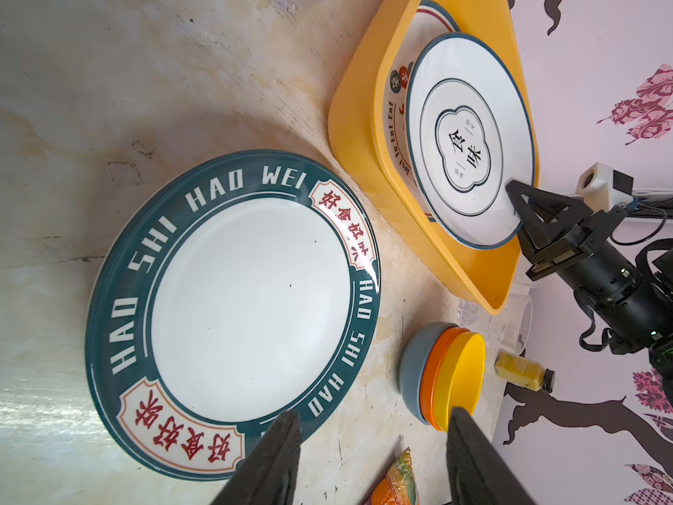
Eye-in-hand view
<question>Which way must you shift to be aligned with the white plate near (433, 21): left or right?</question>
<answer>right</answer>
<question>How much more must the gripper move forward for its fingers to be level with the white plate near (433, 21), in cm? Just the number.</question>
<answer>30.4</answer>
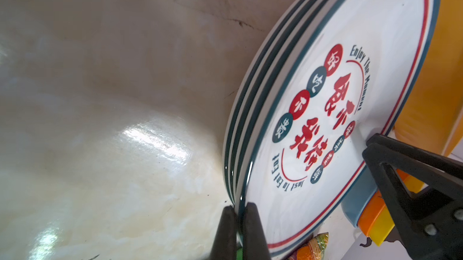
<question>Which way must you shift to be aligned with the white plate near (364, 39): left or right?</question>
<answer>right</answer>
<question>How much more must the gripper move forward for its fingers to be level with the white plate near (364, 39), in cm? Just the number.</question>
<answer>6.6</answer>
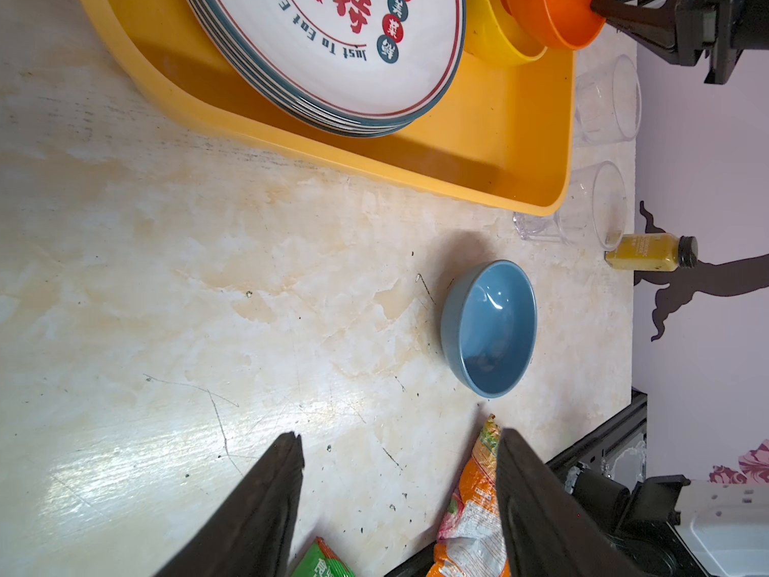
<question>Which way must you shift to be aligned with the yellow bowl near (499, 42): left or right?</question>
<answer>right</answer>
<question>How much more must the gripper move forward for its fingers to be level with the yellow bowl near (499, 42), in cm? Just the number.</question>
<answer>25.7</answer>
